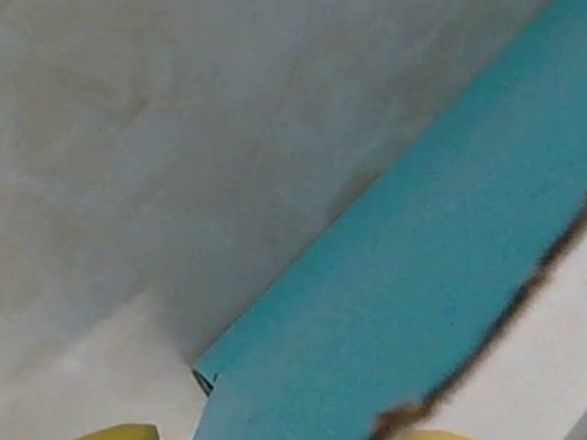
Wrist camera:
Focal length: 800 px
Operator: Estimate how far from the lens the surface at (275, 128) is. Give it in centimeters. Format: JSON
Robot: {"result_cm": 22.6}
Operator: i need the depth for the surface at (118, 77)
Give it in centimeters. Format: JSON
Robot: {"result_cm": 20.6}
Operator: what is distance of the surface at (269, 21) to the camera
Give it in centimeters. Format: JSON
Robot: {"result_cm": 22.0}
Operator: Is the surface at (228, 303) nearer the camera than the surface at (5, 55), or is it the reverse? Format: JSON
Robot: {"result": "surface at (5, 55)"}
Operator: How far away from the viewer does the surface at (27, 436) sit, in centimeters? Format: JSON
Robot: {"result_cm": 21.2}
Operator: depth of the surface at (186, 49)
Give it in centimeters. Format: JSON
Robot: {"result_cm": 21.2}
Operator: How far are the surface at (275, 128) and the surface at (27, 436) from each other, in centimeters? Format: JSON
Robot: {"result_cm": 10.7}
